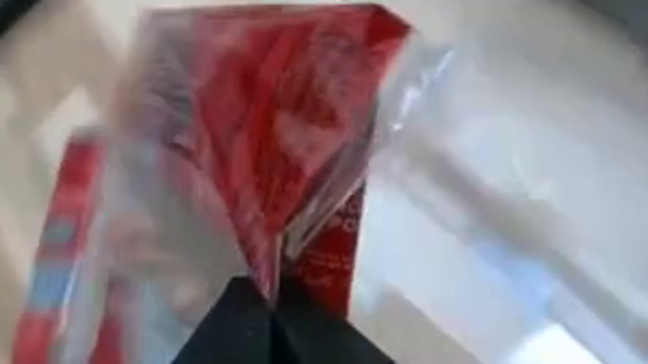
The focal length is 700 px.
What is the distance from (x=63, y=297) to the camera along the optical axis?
1.226 feet

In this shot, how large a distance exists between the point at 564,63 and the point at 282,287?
0.29 m

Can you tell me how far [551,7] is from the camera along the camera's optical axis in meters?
0.37

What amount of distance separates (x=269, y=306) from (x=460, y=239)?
24.8cm

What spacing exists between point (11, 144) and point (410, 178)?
28.0cm

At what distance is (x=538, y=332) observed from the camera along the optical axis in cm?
30.7

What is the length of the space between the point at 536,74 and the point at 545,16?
33 millimetres

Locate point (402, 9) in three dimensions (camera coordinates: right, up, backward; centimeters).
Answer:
(4.0, 9.5, -40.2)

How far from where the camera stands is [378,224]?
35.0 centimetres

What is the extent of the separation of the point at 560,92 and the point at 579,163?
3.8cm

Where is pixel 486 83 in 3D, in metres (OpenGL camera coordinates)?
(0.076, 0.048, -0.364)

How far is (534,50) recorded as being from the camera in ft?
1.19

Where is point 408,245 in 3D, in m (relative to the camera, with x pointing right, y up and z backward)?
(0.037, -0.030, -0.341)

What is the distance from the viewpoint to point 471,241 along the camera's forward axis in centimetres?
33.2

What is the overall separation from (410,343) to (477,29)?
0.17 metres

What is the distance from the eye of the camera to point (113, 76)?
456 mm

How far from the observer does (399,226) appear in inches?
13.62

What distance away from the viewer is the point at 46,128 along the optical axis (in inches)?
17.96
